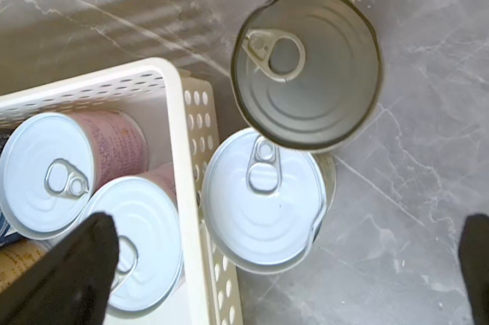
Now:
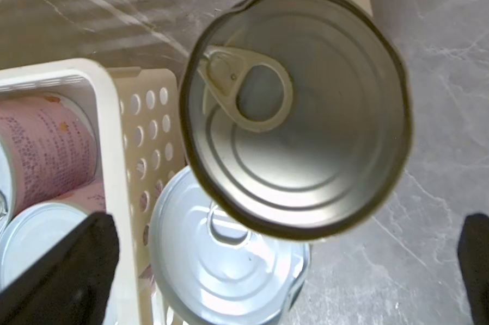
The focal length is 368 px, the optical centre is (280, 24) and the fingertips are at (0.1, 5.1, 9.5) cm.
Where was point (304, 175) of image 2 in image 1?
[314, 108]
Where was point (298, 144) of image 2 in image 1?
[310, 87]
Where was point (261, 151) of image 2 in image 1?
[286, 94]
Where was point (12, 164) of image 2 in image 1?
[93, 152]
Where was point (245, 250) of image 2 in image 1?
[276, 199]
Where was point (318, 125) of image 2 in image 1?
[322, 74]
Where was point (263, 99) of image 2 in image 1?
[286, 60]
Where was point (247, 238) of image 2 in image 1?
[277, 188]
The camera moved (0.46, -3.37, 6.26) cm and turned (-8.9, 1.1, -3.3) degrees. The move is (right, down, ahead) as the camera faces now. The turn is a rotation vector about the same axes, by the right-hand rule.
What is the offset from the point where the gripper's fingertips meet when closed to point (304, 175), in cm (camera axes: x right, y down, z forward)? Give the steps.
In image 1: (314, 108)
Lens distortion: small
Corrected for the turn = (314, 108) rotated by (8.9, -1.1, 3.3) degrees = (303, 51)
Shift in y = 51 - 175 = -124 px
Pixels from centre = 51 - 24 = 27 px
Depth = (focal length * move down - pixels from centre * move ahead) / shift = (368 * (-3.37) - 27 * 6.26) / (-124) = (-1240.16 - 169.02) / (-124) = -1409.18 / (-124) = 11.4 cm
Right of the camera: about 0.7 cm
Down from the camera: about 4.4 cm
From the fingertips = (right, down, depth) - fingertips = (0.7, 4.4, 11.4) - (0.1, 5.1, 9.5) = (0.6, -0.7, 1.9) cm
Between the fingers? no
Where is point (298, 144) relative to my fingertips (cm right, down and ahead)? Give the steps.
In image 1: (310, 87)
Lens distortion: small
Corrected for the turn = (310, 87) rotated by (8.9, -1.1, 3.3) degrees = (301, 31)
Shift in y = 31 - 144 = -113 px
Pixels from centre = 31 - 24 = 7 px
Depth = (focal length * move down - pixels from centre * move ahead) / shift = (368 * (-3.37) - 7 * 6.26) / (-113) = (-1240.16 - 43.82) / (-113) = -1283.98 / (-113) = 11.4 cm
Right of the camera: about 0.5 cm
Down from the camera: about 3.4 cm
From the fingertips = (right, down, depth) - fingertips = (0.5, 3.4, 11.4) - (0.1, 5.1, 9.5) = (0.4, -1.7, 1.9) cm
Between the fingers? no
